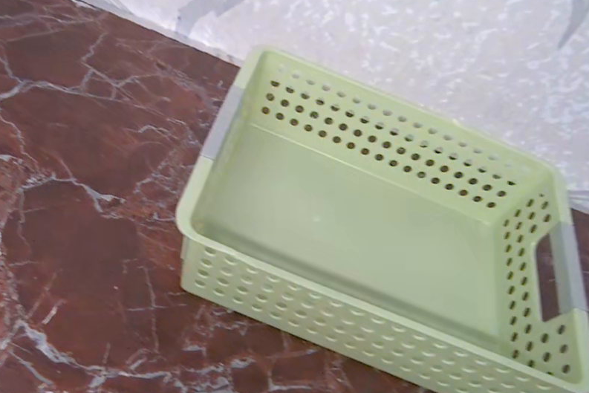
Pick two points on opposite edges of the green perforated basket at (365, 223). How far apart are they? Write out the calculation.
Physical size ≈ 22.0 cm
Opposite edges: (360, 360), (456, 123)
Apparent size = √((456 − 360)² + (360 − 123)²) = 256 px
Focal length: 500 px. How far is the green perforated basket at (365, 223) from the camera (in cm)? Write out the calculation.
Distance from the camera = focal length × physical size / apparent size = 500 × 22.0 / 256 = 43.0 cm
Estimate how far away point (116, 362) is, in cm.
34.8
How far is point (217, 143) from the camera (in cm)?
36.7
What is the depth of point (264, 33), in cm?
56.4
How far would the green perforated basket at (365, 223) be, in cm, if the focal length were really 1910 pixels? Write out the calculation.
Distance from the camera = focal length × physical size / apparent size = 1910 × 22.0 / 256 = 164.1 cm
